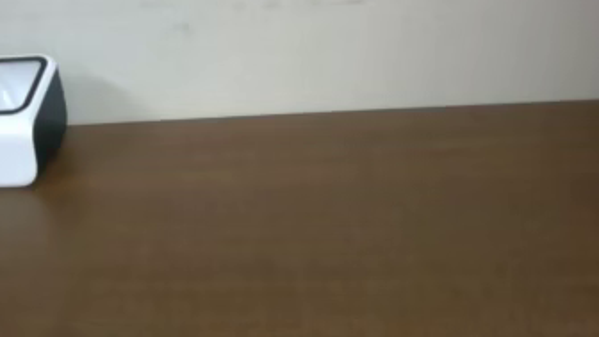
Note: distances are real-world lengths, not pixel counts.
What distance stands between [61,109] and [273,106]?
22.6 centimetres

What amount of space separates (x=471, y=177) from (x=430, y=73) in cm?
15.9

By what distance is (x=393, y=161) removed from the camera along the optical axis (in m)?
0.537

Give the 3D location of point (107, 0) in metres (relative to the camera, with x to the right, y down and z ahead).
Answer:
(-0.195, -0.171, 0.570)

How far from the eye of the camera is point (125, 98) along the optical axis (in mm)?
621

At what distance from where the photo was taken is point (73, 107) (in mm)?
621

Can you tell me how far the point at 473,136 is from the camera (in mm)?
579

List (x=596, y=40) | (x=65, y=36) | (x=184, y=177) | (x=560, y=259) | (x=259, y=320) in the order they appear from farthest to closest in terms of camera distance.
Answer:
(x=596, y=40)
(x=65, y=36)
(x=184, y=177)
(x=560, y=259)
(x=259, y=320)

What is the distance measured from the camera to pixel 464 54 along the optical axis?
0.624 meters

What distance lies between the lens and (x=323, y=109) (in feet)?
2.107

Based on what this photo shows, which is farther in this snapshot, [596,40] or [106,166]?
[596,40]

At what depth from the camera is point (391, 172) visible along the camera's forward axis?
52.0 cm

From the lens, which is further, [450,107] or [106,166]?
[450,107]

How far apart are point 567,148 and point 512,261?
19.0 centimetres

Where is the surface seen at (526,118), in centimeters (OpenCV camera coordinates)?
(22.2, -4.9, 61.4)

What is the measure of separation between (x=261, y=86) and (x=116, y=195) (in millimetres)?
210

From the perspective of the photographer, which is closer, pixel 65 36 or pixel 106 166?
pixel 106 166

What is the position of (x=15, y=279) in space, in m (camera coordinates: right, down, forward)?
(-0.203, 0.079, 0.386)

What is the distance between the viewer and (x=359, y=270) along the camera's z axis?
399 mm

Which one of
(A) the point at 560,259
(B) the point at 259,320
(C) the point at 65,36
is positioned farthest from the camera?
(C) the point at 65,36

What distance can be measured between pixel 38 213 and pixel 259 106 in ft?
0.876

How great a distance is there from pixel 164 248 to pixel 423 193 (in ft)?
0.700

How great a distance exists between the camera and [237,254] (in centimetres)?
41.5
